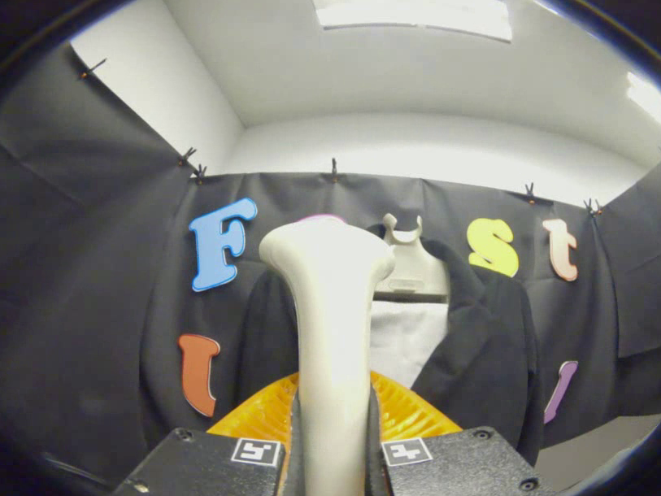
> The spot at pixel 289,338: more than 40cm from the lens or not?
No.
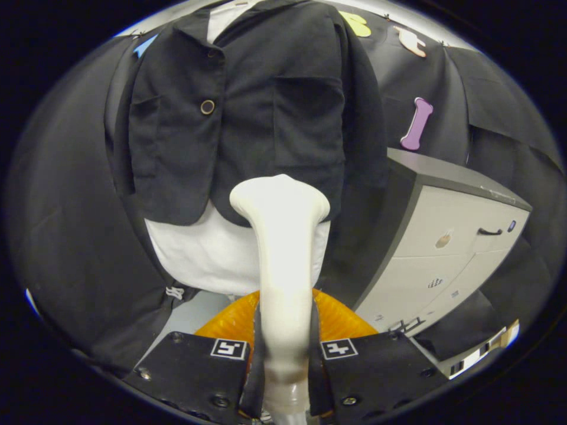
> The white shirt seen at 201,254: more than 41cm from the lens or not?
No.
